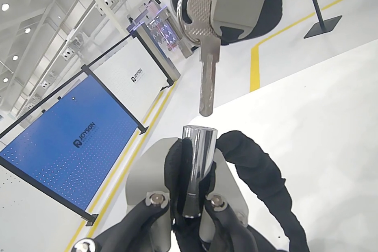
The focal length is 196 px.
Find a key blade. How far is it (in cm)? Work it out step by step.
Pixel: (207, 80)
Endpoints: (208, 116), (210, 36)
Apparent span = sqrt((210 - 208)**2 + (116 - 36)**2) = 80 px
Actual span ~ 3.8 cm
Depth = focal length * actual span / apparent span = 196 * 3.8 / 80 = 9.3 cm
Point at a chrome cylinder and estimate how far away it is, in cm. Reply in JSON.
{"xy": [198, 165], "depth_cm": 10.7}
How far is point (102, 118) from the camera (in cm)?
250.7
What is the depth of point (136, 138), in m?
3.012
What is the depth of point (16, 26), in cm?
432.5
